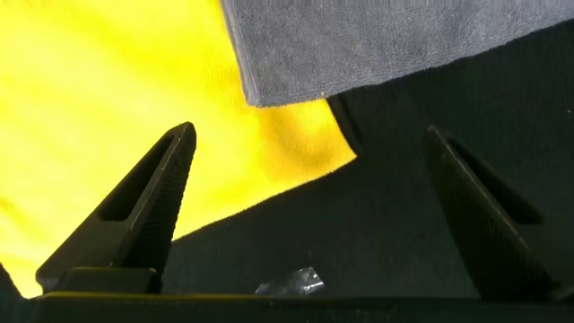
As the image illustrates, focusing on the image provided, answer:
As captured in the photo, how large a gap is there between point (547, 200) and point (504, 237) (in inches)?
7.72

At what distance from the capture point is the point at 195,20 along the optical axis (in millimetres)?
181

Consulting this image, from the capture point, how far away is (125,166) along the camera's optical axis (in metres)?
0.207

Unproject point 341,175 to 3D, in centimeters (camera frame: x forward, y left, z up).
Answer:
(20.9, -4.3, -1.1)

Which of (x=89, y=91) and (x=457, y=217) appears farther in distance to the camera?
(x=89, y=91)

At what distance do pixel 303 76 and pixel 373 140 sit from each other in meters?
0.070

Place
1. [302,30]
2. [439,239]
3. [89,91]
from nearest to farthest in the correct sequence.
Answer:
1. [302,30]
2. [89,91]
3. [439,239]

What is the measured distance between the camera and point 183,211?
216mm

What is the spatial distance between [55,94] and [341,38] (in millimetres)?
192

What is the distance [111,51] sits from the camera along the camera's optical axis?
18.7 cm

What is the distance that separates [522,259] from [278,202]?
0.517 ft

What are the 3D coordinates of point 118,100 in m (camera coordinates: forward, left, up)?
(0.195, 0.110, 0.040)

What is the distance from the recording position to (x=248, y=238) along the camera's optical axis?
8.76 inches

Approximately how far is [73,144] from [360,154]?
203mm

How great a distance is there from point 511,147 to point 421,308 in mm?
208

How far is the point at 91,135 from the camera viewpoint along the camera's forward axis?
0.201 m

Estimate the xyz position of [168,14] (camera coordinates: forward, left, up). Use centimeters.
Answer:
(18.1, 7.1, 9.1)

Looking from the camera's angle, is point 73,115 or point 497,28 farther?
point 73,115

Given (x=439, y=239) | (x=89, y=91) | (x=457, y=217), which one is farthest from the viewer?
(x=439, y=239)

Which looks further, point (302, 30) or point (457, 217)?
point (302, 30)

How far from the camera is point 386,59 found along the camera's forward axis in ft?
0.589

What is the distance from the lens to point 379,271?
22.9cm

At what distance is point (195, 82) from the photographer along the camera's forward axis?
192 millimetres
